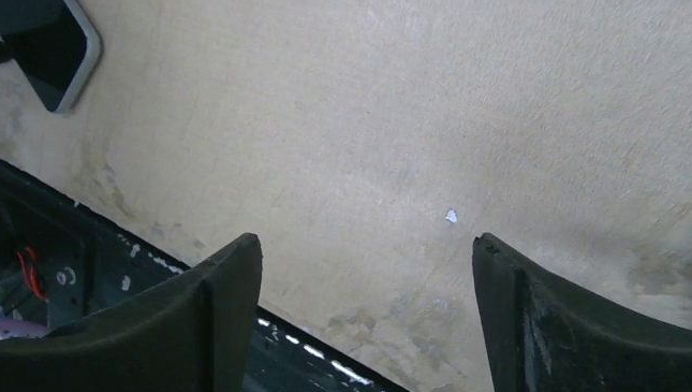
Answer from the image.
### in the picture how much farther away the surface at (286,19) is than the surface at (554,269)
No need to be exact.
4 centimeters

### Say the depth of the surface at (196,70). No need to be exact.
26 centimeters

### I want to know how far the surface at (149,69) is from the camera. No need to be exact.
28 centimeters

